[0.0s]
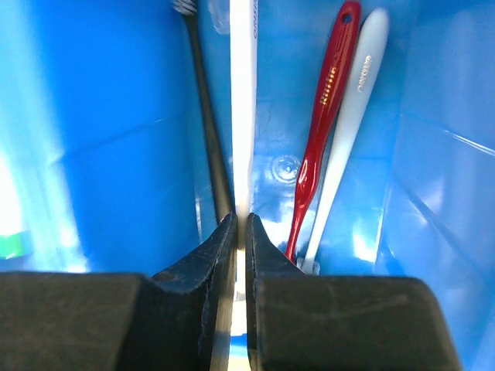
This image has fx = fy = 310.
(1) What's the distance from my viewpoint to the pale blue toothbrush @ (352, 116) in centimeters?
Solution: approximately 17.0 cm
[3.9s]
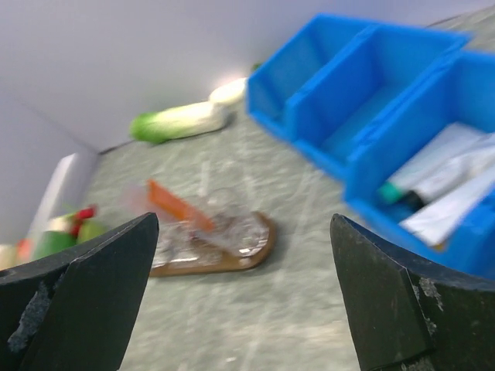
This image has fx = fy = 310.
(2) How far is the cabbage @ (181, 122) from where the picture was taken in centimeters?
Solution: approximately 74.3 cm
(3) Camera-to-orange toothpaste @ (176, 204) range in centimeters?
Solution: approximately 46.6 cm
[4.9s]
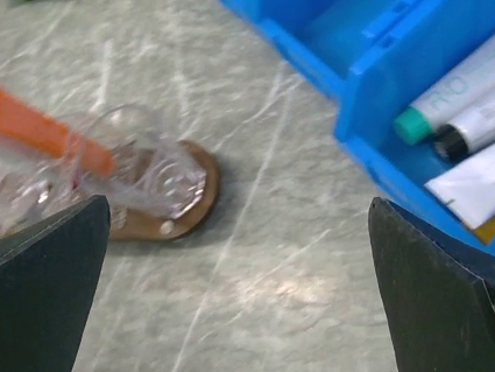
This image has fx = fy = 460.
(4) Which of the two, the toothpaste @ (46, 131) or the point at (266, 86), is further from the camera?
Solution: the point at (266, 86)
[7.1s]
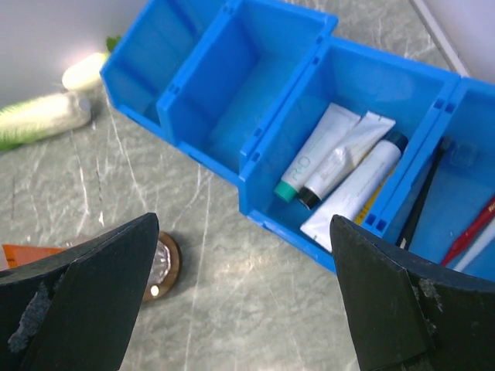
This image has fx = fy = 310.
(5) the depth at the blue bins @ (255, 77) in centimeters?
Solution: approximately 51.0 cm
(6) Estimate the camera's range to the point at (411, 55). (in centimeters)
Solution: approximately 43.7 cm
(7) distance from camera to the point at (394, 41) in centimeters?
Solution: approximately 45.2 cm
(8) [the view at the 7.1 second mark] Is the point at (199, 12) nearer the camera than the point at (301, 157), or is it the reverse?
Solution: the point at (301, 157)
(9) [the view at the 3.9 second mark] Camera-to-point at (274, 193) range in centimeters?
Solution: approximately 55.5 cm
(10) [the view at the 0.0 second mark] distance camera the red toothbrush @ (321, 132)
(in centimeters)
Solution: approximately 17.5 cm
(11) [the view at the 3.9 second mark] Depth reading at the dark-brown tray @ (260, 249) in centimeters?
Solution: approximately 47.1 cm
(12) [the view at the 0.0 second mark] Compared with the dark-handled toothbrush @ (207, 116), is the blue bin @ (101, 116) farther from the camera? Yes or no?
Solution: no
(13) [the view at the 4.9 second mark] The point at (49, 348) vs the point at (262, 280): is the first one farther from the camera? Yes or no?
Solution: no
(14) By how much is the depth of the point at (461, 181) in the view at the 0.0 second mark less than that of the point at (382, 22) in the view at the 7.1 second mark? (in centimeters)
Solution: 34.4 cm
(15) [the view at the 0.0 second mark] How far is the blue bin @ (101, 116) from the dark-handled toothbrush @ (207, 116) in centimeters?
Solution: approximately 8.3 cm
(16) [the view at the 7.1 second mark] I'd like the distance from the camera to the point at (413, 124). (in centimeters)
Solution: approximately 38.5 cm
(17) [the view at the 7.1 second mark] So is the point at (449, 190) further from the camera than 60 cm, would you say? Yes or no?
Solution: no
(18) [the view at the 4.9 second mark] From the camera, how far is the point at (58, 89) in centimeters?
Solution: approximately 61.0 cm
